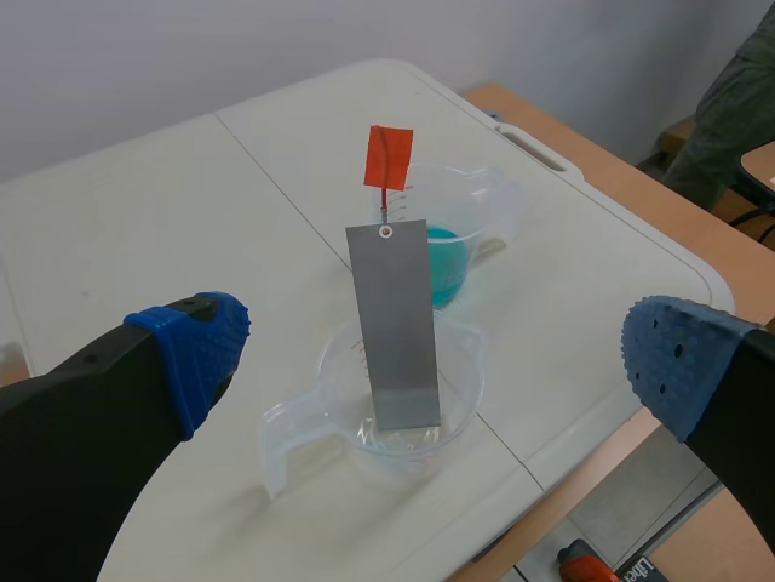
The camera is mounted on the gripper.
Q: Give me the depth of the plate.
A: Approximately 29.4 cm.
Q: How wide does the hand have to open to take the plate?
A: Somewhere near 4.4 cm.
